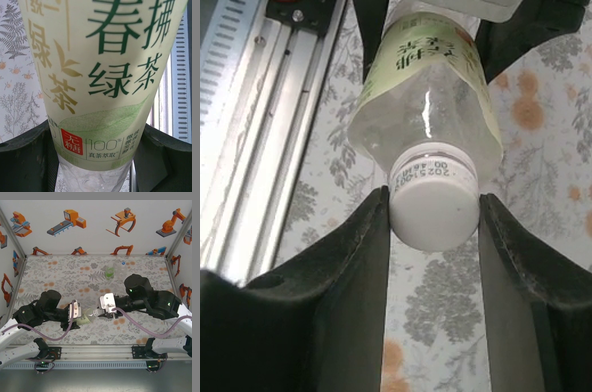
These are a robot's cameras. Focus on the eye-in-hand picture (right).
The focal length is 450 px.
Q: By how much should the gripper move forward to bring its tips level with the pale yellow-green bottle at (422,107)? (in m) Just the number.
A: 0.039
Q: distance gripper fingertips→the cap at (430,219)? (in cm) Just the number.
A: 0.6
